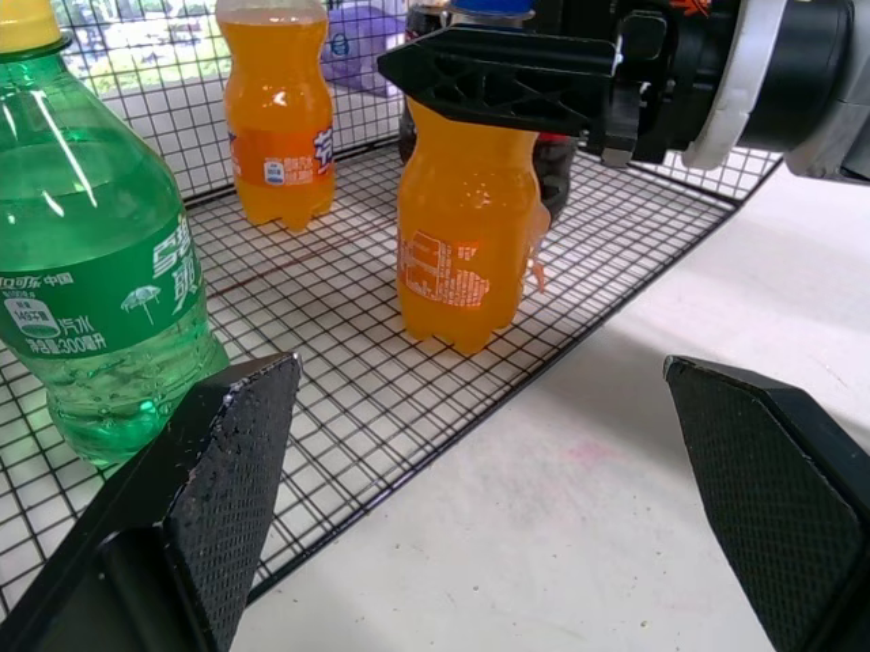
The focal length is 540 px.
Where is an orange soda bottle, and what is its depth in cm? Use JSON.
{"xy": [279, 105], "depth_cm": 29.4}
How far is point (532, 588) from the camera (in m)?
0.176
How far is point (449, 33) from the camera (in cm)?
15.2
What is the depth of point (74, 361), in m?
0.159
